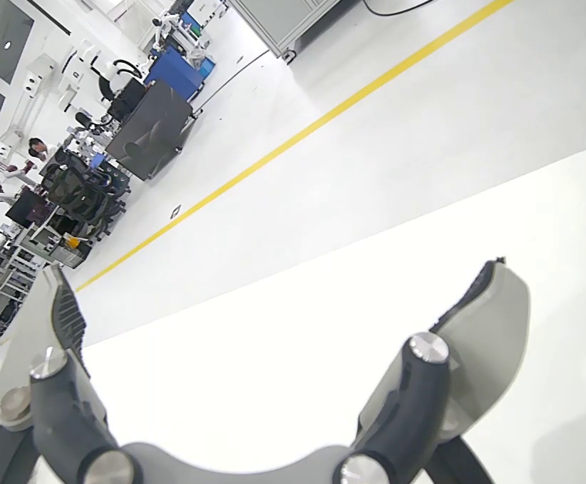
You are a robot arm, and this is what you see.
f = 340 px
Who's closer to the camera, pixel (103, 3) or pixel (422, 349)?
Pixel (422, 349)
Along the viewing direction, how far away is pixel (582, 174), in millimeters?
236 mm
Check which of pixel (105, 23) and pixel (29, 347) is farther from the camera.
Pixel (105, 23)
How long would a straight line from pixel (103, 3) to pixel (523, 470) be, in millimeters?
6086 mm
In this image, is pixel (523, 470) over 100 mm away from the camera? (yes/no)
Yes
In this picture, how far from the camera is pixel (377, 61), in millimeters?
1855 mm
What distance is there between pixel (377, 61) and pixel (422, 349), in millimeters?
2086 mm
